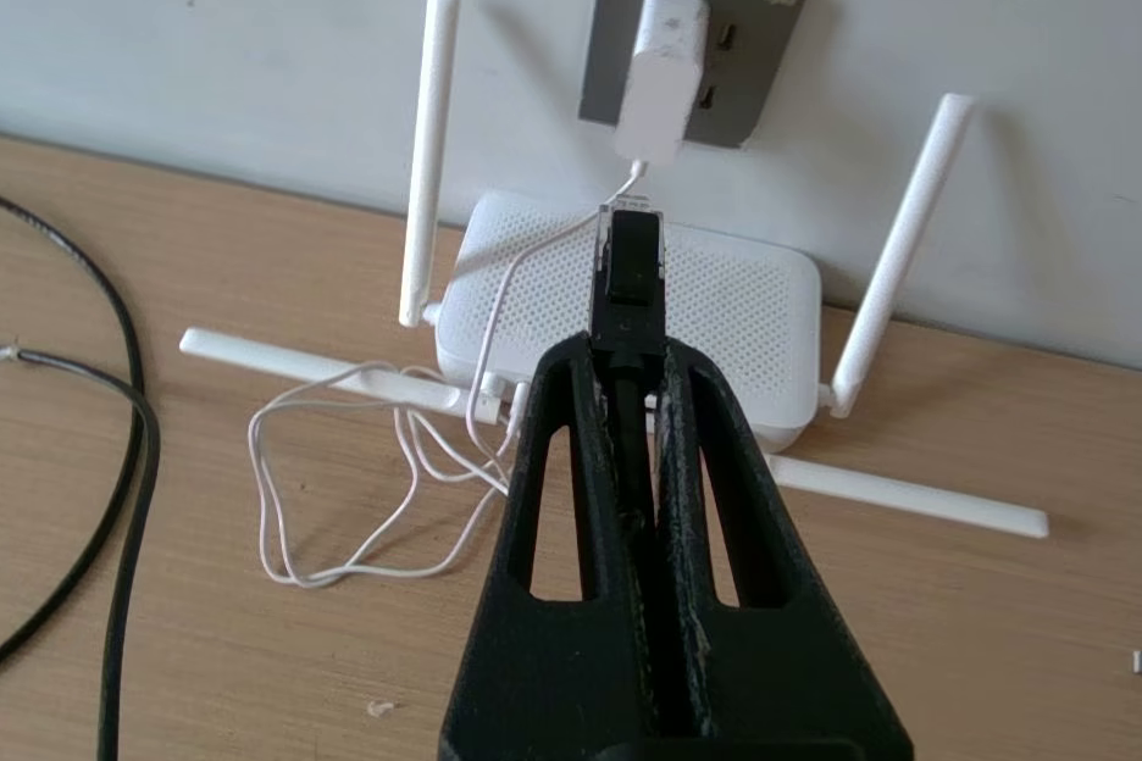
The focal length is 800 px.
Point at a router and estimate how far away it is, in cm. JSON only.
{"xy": [741, 303], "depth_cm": 41.7}
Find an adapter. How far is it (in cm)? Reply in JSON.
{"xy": [665, 71], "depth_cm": 30.9}
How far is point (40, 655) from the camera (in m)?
0.34
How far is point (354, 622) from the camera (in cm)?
35.5
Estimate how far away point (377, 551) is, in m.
0.37
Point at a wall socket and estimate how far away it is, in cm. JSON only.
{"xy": [741, 59], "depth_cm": 34.0}
